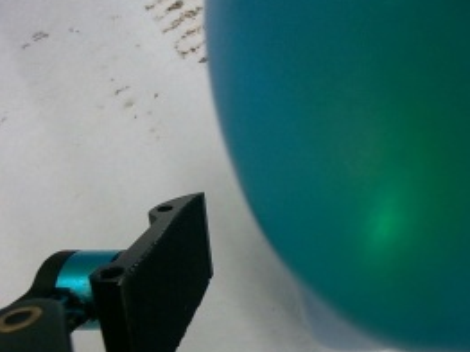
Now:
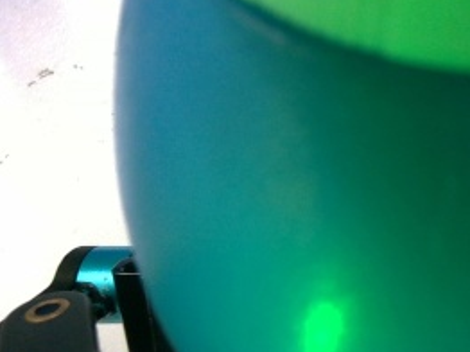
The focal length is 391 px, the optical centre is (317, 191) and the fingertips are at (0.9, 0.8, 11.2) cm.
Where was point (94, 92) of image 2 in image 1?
[91, 57]
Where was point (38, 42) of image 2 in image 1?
[31, 3]
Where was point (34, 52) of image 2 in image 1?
[27, 14]
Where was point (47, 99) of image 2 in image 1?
[42, 63]
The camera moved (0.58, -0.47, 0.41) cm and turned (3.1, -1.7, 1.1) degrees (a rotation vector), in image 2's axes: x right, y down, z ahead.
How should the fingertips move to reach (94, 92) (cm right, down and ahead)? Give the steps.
In image 1: (91, 57)
Lens distortion: small
Corrected for the turn = (91, 57) rotated by (-3.1, 1.7, -1.1) degrees = (108, 86)
Shift in x = 108 − 94 = 14 px
Pixels from centre = 108 − 317 = -209 px
Depth = (focal length × move right − pixels from centre × move ahead) / shift = (391 × 0.58 − (-209) × 0.41) / 14 = (226.78 − (-85.69)) / 14 = 312.47 / 14 = 22.3 cm
Right of the camera = (x − centre x) × depth / focal length = (94 − 317) × 22.3 / 391 = -12.7 cm
Down from the camera = (y − centre y) × depth / focal length = (92 − 191) × 22.3 / 391 = -5.6 cm
From the fingertips = (right, down, depth) − fingertips = (-12.7, -5.6, 22.3) − (0.9, 0.8, 11.2) = (-13.6, -6.4, 11.1) cm
Between the fingers? no
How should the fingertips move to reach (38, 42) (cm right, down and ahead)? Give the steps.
In image 1: (31, 3)
Lens distortion: small
Corrected for the turn = (31, 3) rotated by (-3.1, 1.7, -1.1) degrees = (52, 37)
Shift in x = 52 − 38 = 14 px
Pixels from centre = 52 − 317 = -265 px
Depth = (focal length × move right − pixels from centre × move ahead) / shift = (391 × 0.58 − (-265) × 0.41) / 14 = (226.78 − (-108.65)) / 14 = 335.43 / 14 = 24.0 cm
Right of the camera ≈ -17.4 cm
Down from the camera ≈ -9.3 cm
From the fingertips = (right, down, depth) − fingertips = (-17.4, -9.3, 24.0) − (0.9, 0.8, 11.2) = (-18.3, -10.1, 12.8) cm
Between the fingers? no
